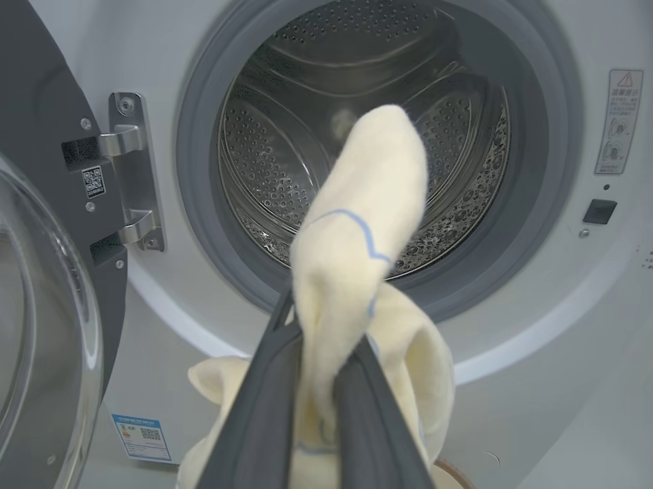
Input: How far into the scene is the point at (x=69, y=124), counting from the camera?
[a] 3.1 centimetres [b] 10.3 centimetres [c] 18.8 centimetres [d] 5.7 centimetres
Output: c
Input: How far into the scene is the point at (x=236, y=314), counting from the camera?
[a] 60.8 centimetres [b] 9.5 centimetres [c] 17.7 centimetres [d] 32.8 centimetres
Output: d
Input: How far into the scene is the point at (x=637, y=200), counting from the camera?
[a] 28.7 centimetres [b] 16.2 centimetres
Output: a
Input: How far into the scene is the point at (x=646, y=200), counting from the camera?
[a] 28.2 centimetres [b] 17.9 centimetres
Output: a
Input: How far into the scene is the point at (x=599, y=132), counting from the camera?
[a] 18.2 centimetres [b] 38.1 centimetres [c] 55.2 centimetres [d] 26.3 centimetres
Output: d
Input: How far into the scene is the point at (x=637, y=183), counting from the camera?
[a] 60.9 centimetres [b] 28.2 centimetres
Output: b
